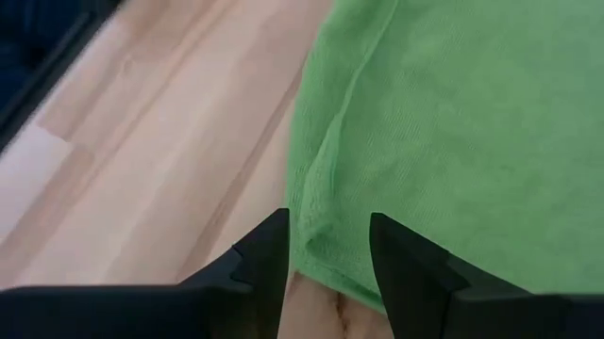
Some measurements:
### Which side would I find the cloth at (x=447, y=127) on relative to my fingers, left or right?
right

### What's the approach distance from the fingertips to the cloth at (x=447, y=127), in metres?
0.078

### In the end effector frame, what up/down move lines me up with the cloth at (x=447, y=127), in metres? Count up as positive.
0.017

